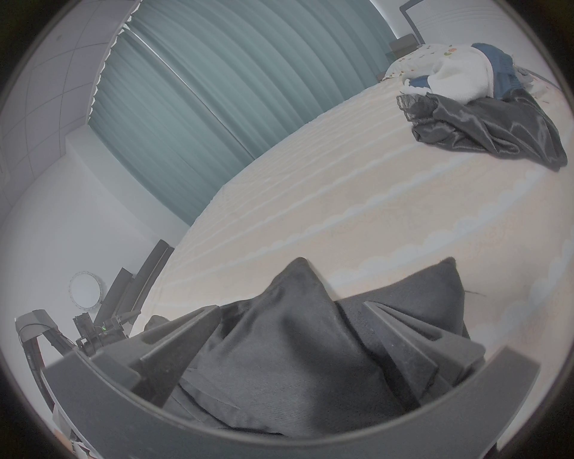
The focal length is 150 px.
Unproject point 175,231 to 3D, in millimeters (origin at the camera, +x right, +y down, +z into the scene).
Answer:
(-1727, 30, 2107)

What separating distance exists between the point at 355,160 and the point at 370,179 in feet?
0.245

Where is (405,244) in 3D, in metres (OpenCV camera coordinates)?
(0.098, 0.012, 0.109)

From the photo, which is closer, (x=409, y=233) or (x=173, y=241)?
(x=409, y=233)

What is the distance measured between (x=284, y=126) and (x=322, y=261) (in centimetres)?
142.1

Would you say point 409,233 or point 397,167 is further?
point 397,167

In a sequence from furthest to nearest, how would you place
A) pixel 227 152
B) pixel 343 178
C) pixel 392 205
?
pixel 227 152 > pixel 343 178 > pixel 392 205

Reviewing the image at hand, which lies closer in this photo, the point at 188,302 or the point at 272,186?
the point at 188,302

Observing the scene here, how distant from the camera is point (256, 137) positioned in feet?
4.275

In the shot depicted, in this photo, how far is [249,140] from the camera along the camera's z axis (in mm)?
1331

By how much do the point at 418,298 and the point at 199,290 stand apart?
1.156 feet

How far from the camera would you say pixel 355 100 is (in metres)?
0.608

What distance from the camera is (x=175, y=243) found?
207.0 centimetres

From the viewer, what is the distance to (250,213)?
0.384 meters

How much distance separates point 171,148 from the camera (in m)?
1.392

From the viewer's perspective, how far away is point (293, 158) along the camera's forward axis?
0.483 m

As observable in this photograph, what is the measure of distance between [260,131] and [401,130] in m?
1.351

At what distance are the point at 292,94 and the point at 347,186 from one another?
1319 mm

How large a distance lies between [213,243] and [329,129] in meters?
0.540

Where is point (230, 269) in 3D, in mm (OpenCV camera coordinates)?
(-99, 70, 260)

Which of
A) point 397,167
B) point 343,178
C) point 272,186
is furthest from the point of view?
point 272,186

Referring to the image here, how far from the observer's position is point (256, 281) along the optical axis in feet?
0.641

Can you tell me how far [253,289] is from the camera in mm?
190
